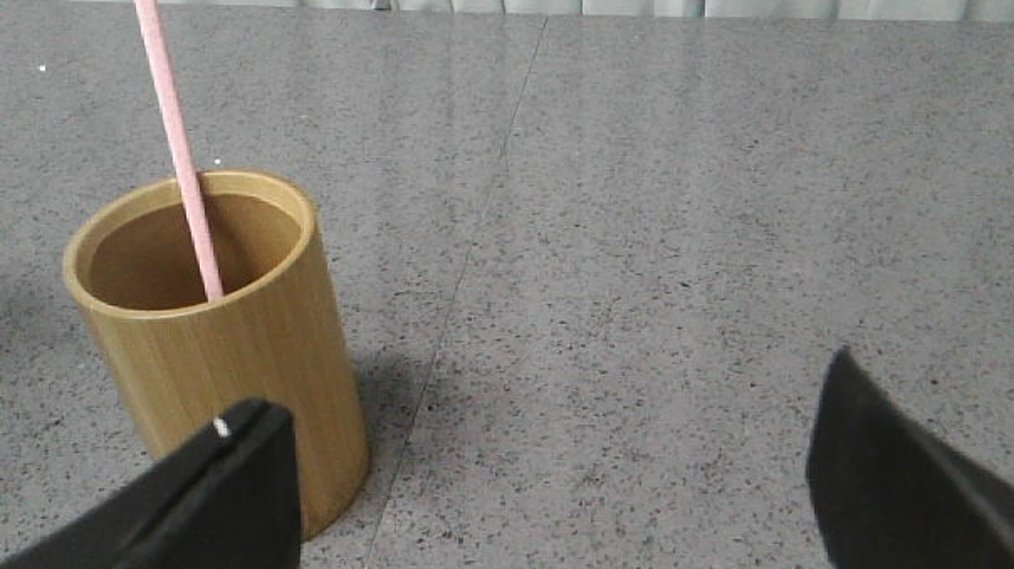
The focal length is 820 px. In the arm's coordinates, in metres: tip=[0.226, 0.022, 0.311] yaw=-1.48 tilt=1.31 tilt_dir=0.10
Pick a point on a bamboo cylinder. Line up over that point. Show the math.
Bamboo cylinder: pixel (188, 354)
Spot straight below the gripper: below the picture
Error right in the picture ≈ -0.118 m
Error up in the picture ≈ 0.112 m
Picture right, in the arm's axes = (cos(yaw), sin(yaw)) = (cos(-1.48), sin(-1.48)) = (0.091, -0.996)
Picture up, in the arm's axes = (-sin(yaw), cos(yaw)) = (0.996, 0.091)
Move = error right × picture right + error up × picture up = -0.118 × (0.091, -0.996) + 0.112 × (0.996, 0.091) = (0.101, 0.128) m
New position = tip + move = (0.226, 0.022) + (0.101, 0.128) = (0.327, 0.150) m
Distance to move = √(0.101² + 0.128²) = 0.163 m
Already lined up (within 0.02 m)? 0.163 ≥ 0.02, so no
